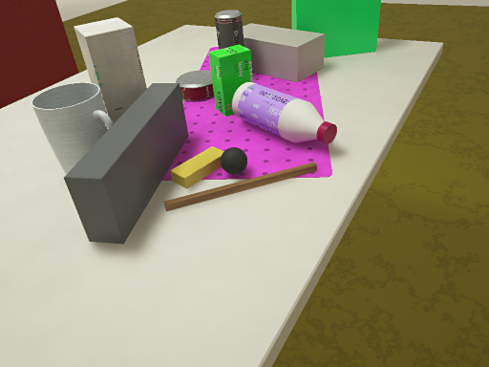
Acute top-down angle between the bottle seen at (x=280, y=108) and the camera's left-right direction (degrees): 49
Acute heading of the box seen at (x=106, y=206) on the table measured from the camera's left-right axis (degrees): 79
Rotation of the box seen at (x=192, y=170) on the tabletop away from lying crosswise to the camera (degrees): 47
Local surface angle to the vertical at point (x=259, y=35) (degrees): 88
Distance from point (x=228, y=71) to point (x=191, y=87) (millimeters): 113
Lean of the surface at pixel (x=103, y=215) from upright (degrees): 0
